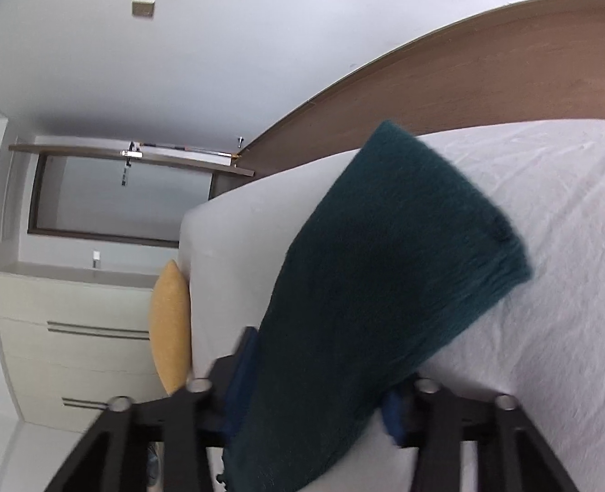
range offset the spot at pixel (105, 223) behind the spot at pixel (221, 97) - 1.3 metres
d(the spot at pixel (129, 93), the spot at pixel (98, 148)) - 0.9 metres
3D distance between the spot at pixel (215, 107) and the spot at pixel (160, 78) - 0.5 metres
the spot at pixel (160, 78) depth (from camera) - 1.5 metres
camera-nearest of the spot at pixel (215, 107) and the spot at pixel (178, 67) - the spot at pixel (178, 67)
the spot at pixel (98, 148) distance to camera - 2.1 metres
depth to the spot at pixel (129, 93) - 1.6 metres
